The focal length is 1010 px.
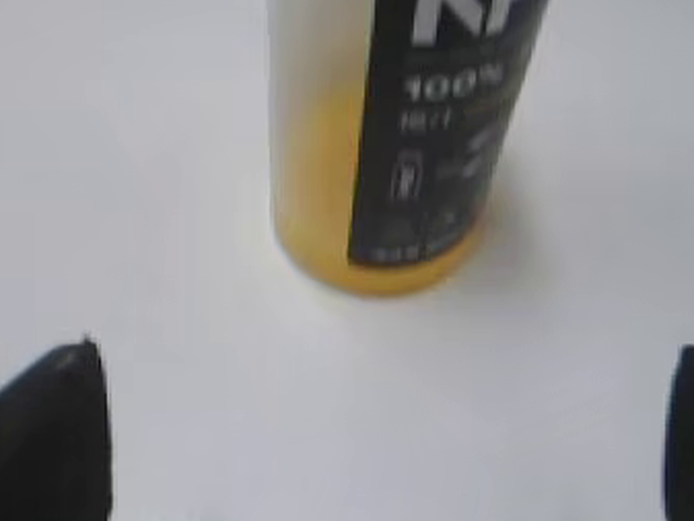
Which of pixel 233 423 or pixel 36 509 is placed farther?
pixel 233 423

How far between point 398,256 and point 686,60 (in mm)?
107

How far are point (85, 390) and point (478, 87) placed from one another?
0.090m

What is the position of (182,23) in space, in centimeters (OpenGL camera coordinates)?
(-4.4, 6.3, -26.3)

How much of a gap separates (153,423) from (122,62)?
0.097m

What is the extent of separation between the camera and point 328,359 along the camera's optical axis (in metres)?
0.215

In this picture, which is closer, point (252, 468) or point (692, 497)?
point (692, 497)

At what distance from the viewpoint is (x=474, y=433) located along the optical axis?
8.17 inches

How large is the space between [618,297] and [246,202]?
87 millimetres

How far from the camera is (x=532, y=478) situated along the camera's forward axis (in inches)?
8.00

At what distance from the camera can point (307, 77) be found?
177 millimetres

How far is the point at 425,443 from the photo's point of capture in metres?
0.206

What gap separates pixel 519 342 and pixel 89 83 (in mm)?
123

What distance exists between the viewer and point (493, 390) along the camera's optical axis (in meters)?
0.213

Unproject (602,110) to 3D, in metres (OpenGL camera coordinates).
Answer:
(0.065, 0.038, -0.252)

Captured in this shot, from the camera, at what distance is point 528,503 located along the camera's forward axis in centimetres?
20.1

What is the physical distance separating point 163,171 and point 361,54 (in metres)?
0.088

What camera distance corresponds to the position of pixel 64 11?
26.5 cm

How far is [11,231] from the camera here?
0.229m

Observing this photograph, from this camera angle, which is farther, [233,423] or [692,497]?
[233,423]

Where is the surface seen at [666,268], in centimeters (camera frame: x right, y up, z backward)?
(7.2, -0.2, -22.8)
